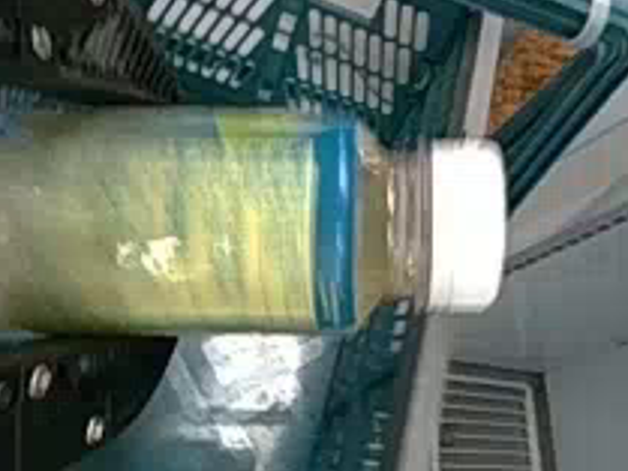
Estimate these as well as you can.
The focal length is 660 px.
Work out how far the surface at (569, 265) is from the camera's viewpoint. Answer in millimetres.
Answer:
509 millimetres or so.
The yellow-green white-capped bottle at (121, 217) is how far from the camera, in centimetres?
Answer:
Somewhere near 14.8 centimetres.
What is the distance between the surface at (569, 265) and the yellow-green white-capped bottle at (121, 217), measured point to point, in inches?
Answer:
I get 17.3 inches.
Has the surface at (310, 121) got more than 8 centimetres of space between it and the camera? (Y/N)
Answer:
Y.
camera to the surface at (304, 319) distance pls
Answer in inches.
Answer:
Estimated at 6.0 inches.
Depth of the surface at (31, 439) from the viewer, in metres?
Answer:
I'd estimate 0.131 metres.
